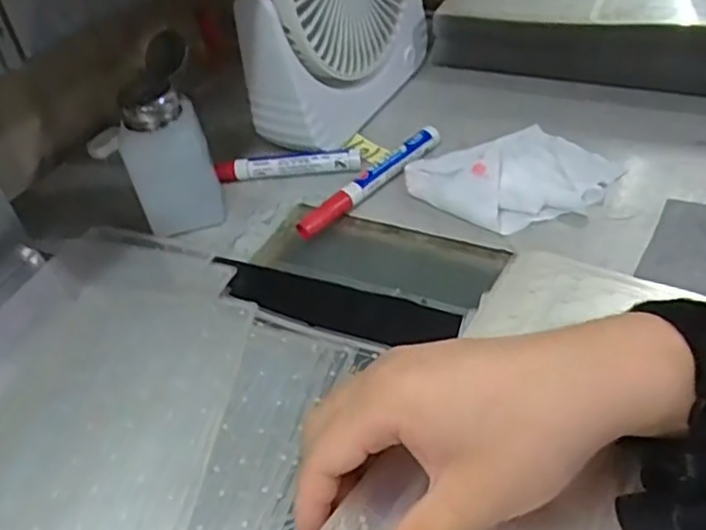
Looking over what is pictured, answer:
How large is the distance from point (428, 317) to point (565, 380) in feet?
0.547

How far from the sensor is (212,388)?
1.235ft

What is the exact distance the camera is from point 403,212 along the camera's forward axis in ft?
1.596

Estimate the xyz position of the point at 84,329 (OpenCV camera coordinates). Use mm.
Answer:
(-161, 39, 412)

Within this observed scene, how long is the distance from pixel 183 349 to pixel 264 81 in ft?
0.709

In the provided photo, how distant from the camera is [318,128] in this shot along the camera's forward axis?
524 mm

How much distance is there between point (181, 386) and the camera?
0.377 meters

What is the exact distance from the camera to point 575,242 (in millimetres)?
438

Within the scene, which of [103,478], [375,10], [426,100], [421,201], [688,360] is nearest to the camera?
[688,360]

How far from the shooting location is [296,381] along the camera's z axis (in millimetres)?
379

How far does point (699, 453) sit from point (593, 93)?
39.9 cm

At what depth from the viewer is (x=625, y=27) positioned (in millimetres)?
528

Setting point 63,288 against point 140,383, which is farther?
point 63,288

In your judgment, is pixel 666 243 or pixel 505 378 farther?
pixel 666 243

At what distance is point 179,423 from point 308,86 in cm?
26.8

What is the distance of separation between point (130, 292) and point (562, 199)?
292mm

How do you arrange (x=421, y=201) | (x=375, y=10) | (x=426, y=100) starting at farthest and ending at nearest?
(x=426, y=100), (x=375, y=10), (x=421, y=201)

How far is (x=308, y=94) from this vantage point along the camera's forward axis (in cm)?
51.0

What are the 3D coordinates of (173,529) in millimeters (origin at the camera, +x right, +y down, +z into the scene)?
(-84, 124, 319)

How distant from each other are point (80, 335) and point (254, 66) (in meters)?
0.226

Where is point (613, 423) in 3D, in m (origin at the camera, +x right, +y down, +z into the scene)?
(0.094, 0.057, 0.243)

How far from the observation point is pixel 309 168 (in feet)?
1.742

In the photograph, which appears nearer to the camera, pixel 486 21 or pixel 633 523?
pixel 633 523
